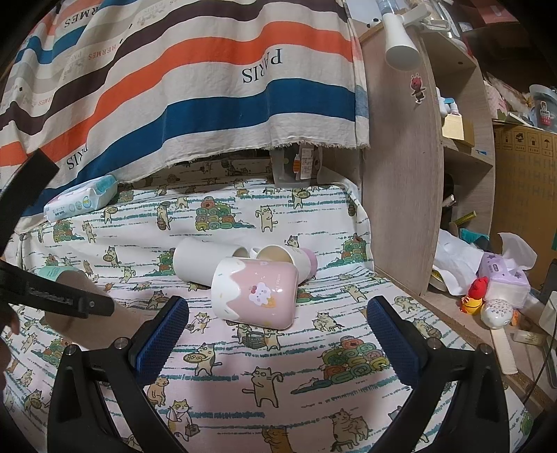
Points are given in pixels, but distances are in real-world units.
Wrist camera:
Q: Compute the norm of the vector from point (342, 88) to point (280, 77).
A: My estimate is 0.118 meters.
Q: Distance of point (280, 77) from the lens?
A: About 0.282 meters.
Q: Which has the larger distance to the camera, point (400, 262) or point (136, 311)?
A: Farther: point (400, 262)
